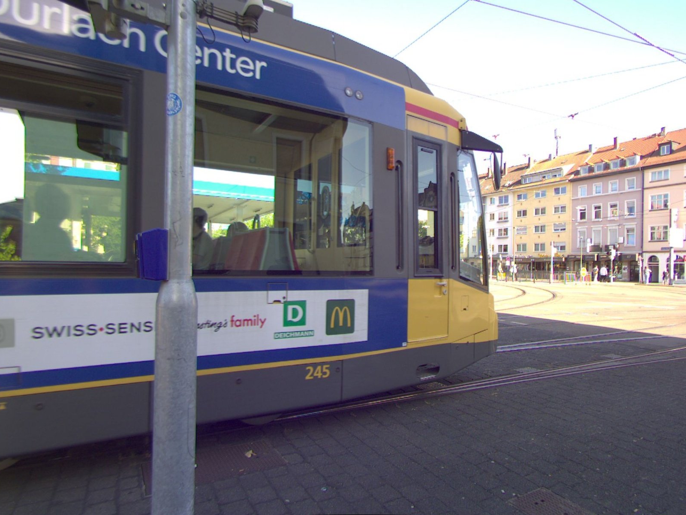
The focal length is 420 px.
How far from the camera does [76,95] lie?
8.44ft

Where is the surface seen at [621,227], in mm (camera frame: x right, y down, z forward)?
(37544, -3861, 55373)

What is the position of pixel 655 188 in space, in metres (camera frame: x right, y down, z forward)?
(39.57, -8.39, 51.78)

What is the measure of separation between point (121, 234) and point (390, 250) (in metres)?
2.94

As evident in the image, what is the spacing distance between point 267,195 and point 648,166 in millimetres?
62743

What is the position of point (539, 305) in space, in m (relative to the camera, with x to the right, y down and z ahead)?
(6.43, 1.50, 13.54)

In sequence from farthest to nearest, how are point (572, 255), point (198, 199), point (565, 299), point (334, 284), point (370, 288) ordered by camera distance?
point (572, 255)
point (565, 299)
point (370, 288)
point (334, 284)
point (198, 199)

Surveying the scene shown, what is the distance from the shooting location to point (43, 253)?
247cm

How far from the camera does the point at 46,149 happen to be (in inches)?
97.6

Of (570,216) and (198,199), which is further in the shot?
(570,216)

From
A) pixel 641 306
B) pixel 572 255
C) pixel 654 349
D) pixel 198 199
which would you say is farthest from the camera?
pixel 572 255

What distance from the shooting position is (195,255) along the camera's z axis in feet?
9.65

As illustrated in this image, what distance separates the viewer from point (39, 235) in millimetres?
2490

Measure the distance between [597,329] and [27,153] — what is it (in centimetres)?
982

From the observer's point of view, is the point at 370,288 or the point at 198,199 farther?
the point at 370,288

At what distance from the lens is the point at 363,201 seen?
361cm

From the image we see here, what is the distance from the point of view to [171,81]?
159 centimetres

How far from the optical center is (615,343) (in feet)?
23.6

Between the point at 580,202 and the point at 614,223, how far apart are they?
5850 mm

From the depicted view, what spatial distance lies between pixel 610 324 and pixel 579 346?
332 cm

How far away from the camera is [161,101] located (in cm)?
158

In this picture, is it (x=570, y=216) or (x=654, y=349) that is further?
(x=570, y=216)

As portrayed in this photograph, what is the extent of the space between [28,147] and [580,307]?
14.3 m
